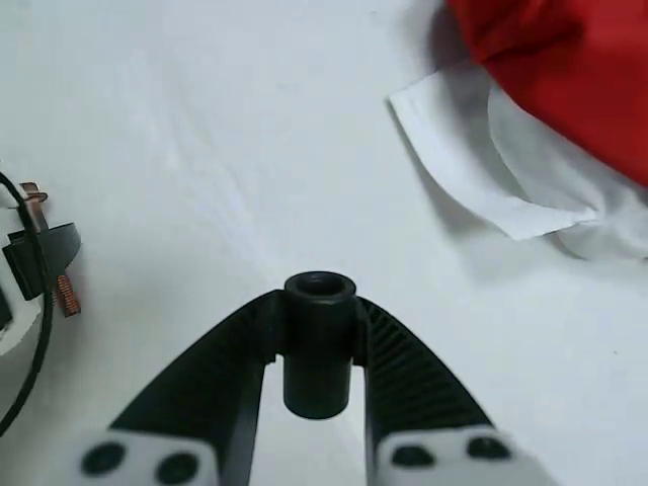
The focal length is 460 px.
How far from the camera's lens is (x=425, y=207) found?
262mm

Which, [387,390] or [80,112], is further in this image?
[80,112]

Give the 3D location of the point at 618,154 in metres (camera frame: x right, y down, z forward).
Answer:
(0.130, -0.041, 0.210)

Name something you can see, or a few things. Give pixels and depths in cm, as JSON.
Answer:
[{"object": "held bolt", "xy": [37, 203], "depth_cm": 24.8}, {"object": "upright black sleeve", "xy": [319, 349], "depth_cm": 12.6}]

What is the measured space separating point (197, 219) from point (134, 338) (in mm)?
75

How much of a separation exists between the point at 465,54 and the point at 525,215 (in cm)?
10.3

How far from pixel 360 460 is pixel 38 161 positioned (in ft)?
0.802

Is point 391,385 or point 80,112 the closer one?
point 391,385

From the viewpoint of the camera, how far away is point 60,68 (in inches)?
10.14

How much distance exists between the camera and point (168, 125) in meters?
0.259

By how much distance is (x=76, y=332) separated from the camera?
0.253 meters

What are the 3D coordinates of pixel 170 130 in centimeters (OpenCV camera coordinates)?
(-9.2, -6.4, 25.9)

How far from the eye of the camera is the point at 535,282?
0.262 metres

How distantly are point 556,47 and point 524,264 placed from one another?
0.115 meters

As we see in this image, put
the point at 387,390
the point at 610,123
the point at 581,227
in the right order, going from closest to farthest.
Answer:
the point at 387,390 → the point at 610,123 → the point at 581,227

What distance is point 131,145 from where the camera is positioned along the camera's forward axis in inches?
10.15

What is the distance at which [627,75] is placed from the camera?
197 millimetres

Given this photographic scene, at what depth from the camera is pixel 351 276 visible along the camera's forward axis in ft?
0.850
